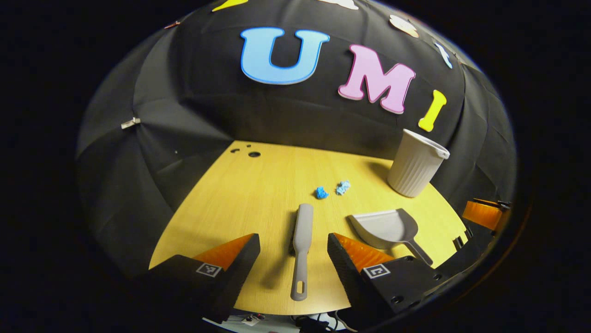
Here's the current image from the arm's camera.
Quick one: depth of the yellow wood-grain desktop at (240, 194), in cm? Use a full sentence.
The camera is separated from the yellow wood-grain desktop at (240, 194) by 37.8 cm.
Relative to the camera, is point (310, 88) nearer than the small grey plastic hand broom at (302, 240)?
no
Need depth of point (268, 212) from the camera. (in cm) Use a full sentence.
In this image, the depth of point (268, 212) is roughly 33.9 cm.
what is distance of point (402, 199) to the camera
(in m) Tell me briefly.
Point (402, 199) appears at a camera distance of 0.435 m.
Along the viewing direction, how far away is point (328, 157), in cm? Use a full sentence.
From the viewpoint of this photo, point (328, 157) is 65.7 cm away.
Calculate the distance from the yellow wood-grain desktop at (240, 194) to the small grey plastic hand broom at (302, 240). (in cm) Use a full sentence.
Measured in 3D, the distance from the yellow wood-grain desktop at (240, 194) to the small grey plastic hand broom at (302, 240) is 23.3 cm.
